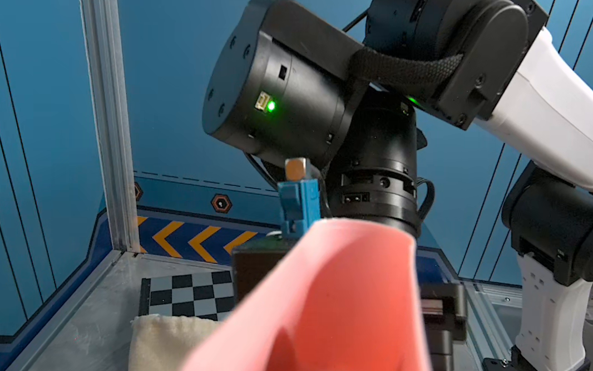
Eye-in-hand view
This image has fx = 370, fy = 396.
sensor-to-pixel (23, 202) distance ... 574 mm
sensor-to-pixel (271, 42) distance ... 173 mm
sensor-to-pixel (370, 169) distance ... 207 mm
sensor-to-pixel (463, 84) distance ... 192 mm
